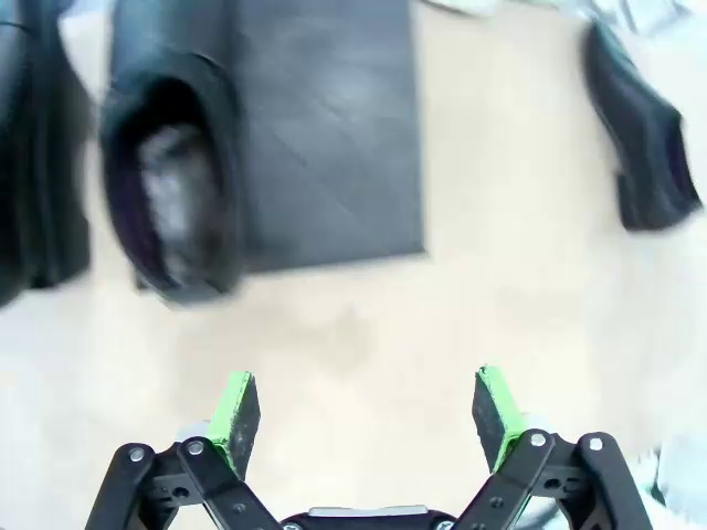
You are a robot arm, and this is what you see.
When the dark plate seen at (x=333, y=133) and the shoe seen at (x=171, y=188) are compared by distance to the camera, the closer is the shoe.
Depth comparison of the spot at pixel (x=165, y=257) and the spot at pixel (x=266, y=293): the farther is the spot at pixel (x=266, y=293).
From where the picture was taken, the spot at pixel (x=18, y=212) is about 19.6 centimeters away.
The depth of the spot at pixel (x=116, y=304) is 30.6 centimeters.
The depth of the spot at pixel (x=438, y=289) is 34.5 centimeters.
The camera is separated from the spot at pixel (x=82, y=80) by 29.7 centimeters.
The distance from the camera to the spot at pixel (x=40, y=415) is 29.1 centimeters.
